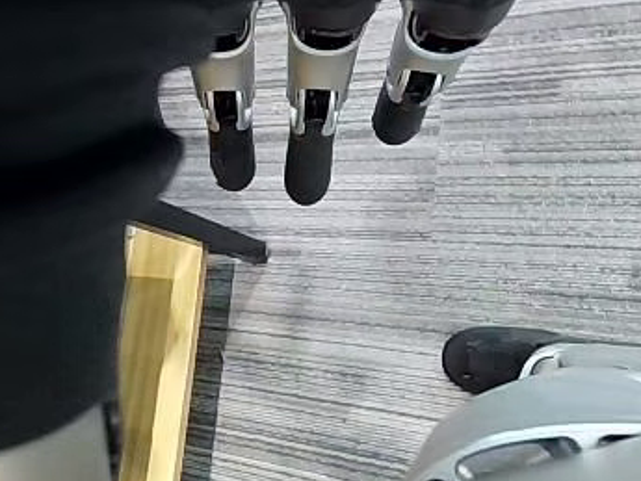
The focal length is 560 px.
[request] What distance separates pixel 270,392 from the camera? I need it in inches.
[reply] approx. 24 inches
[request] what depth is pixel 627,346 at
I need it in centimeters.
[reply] approx. 51 centimeters
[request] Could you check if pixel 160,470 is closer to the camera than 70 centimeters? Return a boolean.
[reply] true
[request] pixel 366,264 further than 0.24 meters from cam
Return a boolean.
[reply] true
